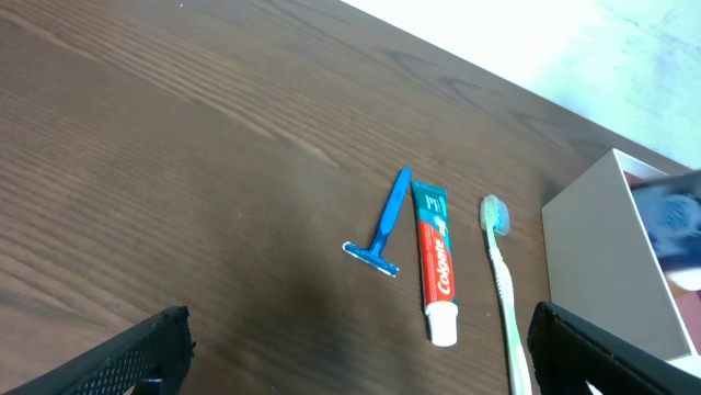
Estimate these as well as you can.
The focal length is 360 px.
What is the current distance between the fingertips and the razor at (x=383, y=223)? 19.3 cm
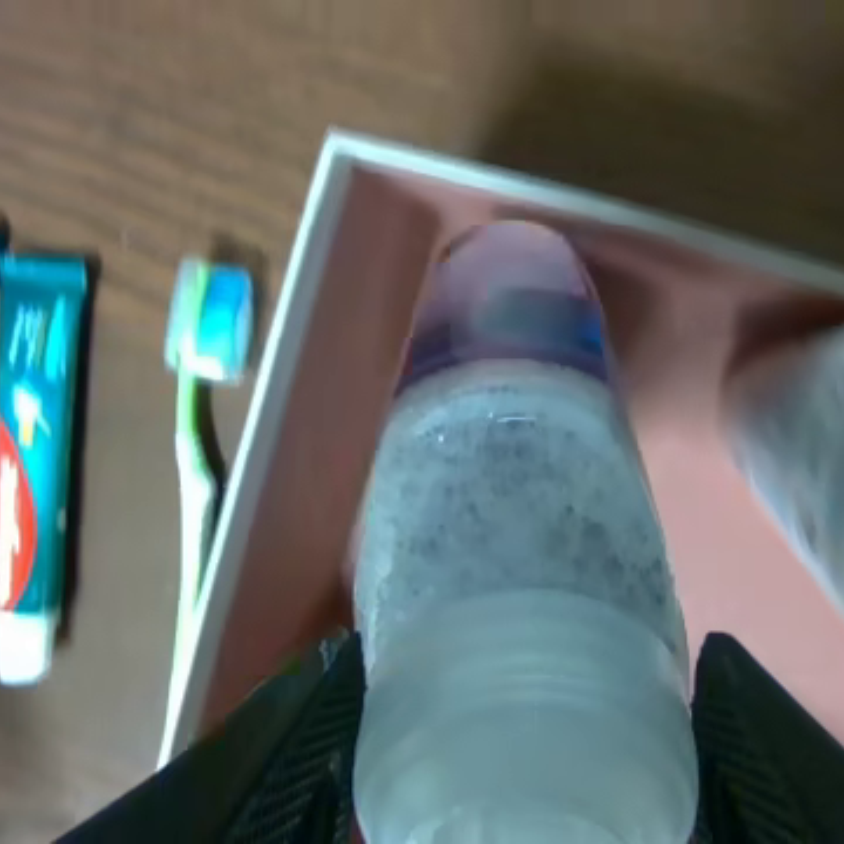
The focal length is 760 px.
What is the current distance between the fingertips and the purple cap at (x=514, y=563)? 2.5 cm
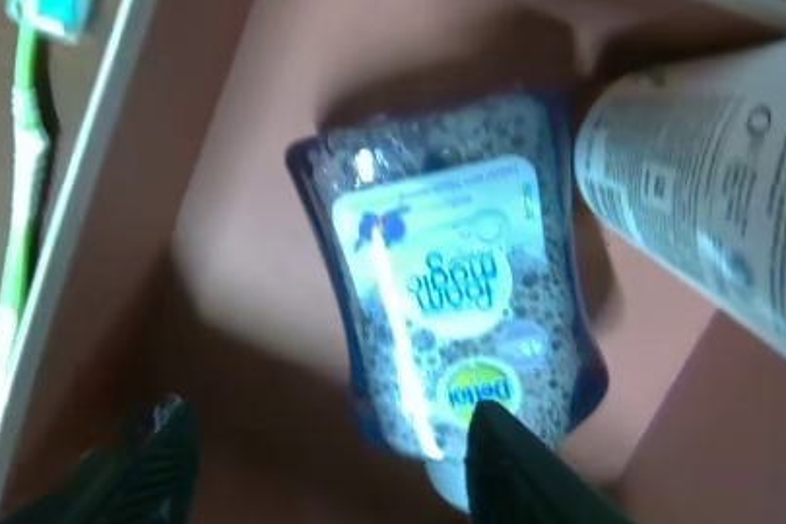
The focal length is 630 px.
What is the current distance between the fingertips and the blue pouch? 8.9 cm
